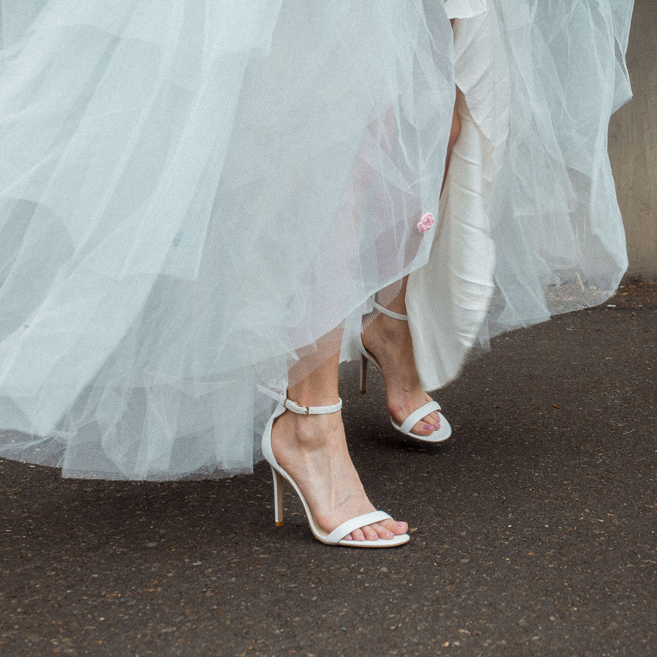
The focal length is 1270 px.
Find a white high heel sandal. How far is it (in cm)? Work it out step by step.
Position in the image: (283, 475)
Edge pixels: (264, 391), (360, 546)
Size in pixels = √((360 − 264)² + (546 − 391)²) = 182 px
Real size ≈ 21.5 cm
Distance from the camera = focal length × real size / size in pixels = 1270 × 21.5 / 182 = 150.0 cm
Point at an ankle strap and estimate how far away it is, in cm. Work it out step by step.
Position in the image: (297, 407)
Edge pixels: (257, 388), (336, 412)
Size in pixels = √((336 − 257)² + (412 − 388)²) = 83 px
Real size ≈ 9.8 cm
Distance from the camera = focal length × real size / size in pixels = 1270 × 9.8 / 83 = 150.0 cm
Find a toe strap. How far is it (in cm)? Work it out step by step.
Position in the image: (355, 525)
Edge pixels: (324, 539), (385, 512)
Size in pixels = √((385 − 324)² + (539 − 512)²) = 67 px
Real size ≈ 7.8 cm
Distance from the camera = focal length × real size / size in pixels = 1270 × 7.8 / 67 = 147.9 cm
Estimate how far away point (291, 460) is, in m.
1.520
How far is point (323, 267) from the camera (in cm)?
139.1
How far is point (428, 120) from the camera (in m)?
1.417
